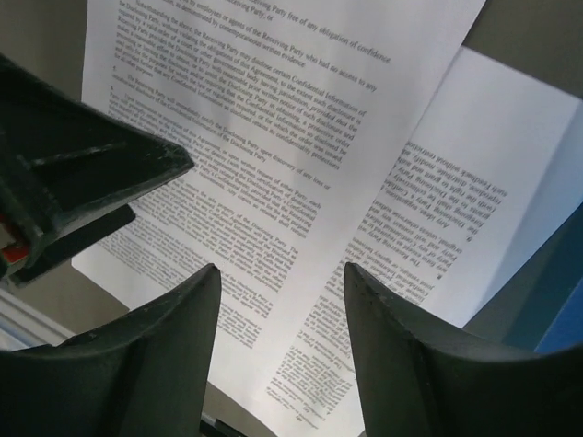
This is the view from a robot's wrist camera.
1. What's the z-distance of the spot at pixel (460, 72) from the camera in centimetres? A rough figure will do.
Close to 15cm.
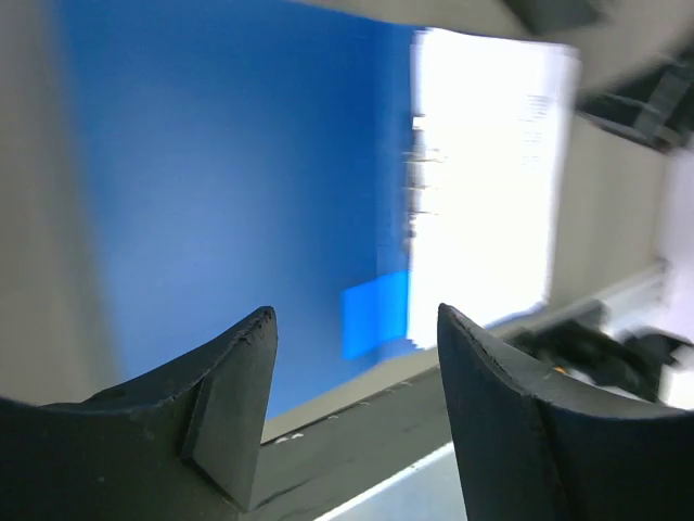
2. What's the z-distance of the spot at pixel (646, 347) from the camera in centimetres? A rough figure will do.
Close to 51cm.
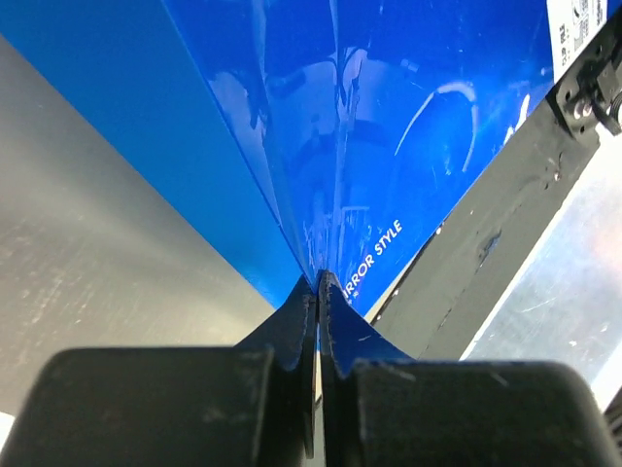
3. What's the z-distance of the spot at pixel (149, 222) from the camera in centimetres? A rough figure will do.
Close to 17cm.
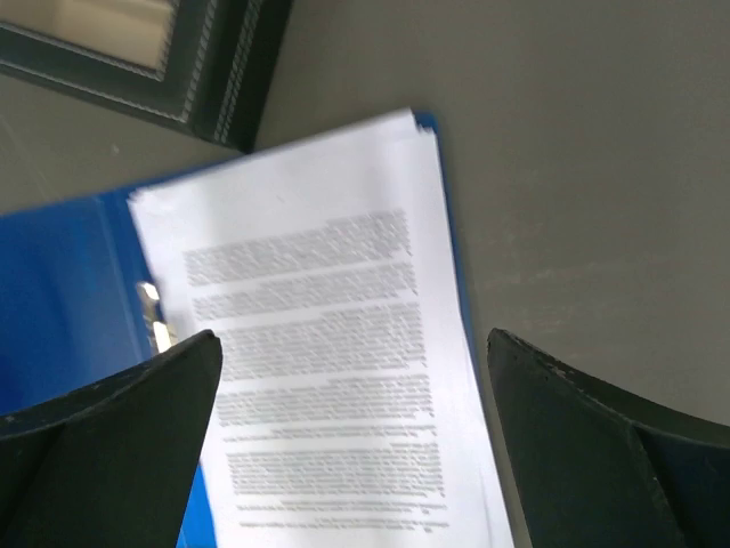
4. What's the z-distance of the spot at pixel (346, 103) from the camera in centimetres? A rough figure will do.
Close to 29cm.
